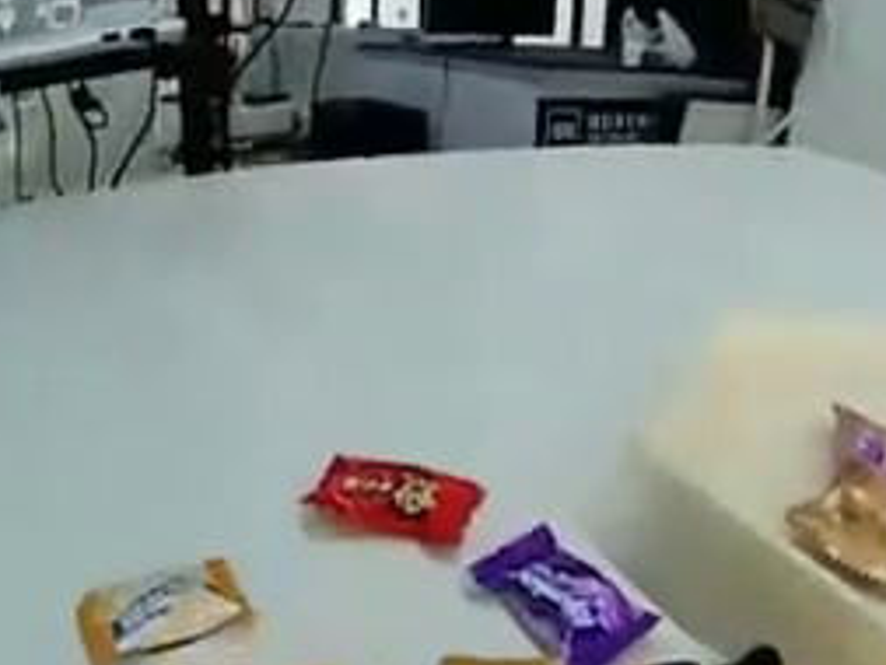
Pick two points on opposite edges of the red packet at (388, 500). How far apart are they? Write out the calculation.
True size ≈ 4.6 cm
Edge pixels: (312, 487), (474, 515)
Size in pixels = √((474 − 312)² + (515 − 487)²) = 164 px
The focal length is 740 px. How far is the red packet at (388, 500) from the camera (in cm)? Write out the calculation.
Depth = focal length × true size ÷ size in pixels = 740 × 4.6 ÷ 164 = 20.8 cm
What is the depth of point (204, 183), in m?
0.554
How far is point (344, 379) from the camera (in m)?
0.275
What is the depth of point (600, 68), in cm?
205.6
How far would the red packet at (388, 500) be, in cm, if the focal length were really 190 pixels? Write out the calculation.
Depth = focal length × true size ÷ size in pixels = 190 × 4.6 ÷ 164 = 5.3 cm
